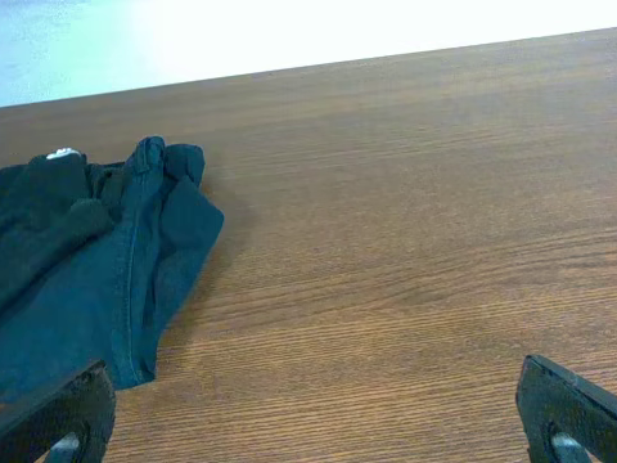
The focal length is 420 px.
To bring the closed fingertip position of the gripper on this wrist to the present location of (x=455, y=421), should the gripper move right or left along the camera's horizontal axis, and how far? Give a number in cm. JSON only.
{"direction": "right", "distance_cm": 7.7}

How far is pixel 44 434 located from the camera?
73 millimetres

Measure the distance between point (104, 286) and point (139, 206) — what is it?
0.075m

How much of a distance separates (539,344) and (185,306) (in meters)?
0.231

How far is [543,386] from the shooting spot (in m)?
0.084

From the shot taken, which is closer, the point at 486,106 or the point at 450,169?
the point at 450,169

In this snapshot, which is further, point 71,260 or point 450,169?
point 450,169

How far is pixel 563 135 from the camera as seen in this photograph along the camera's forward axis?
0.400 m

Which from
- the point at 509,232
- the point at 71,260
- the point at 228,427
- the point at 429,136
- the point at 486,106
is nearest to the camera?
the point at 228,427

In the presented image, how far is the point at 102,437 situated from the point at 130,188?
267mm

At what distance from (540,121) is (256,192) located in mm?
299

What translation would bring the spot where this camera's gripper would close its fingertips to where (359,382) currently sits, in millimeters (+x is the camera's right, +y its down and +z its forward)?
(28, 54, 147)

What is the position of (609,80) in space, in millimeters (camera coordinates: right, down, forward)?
(351, -176, 472)

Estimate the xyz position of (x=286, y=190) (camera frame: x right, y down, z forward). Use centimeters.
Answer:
(-2.0, -3.7, 37.9)

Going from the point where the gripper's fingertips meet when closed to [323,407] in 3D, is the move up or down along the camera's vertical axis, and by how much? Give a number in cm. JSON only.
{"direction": "down", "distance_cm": 6.5}

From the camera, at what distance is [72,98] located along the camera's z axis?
1.890ft

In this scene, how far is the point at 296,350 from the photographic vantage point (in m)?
0.261

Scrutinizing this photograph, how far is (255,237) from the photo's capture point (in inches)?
13.36

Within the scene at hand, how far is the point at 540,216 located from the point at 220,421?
0.276 metres

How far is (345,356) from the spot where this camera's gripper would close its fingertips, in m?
0.167

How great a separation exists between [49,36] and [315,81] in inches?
13.40

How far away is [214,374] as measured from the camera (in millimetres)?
255

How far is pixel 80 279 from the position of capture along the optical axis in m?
0.254

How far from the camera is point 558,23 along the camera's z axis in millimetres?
570

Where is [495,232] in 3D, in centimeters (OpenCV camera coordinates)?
(14.4, 0.1, 31.7)

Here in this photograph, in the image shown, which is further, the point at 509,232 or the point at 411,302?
the point at 509,232

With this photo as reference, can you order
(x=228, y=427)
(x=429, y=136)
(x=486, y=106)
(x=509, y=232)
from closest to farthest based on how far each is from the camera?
(x=228, y=427), (x=509, y=232), (x=429, y=136), (x=486, y=106)
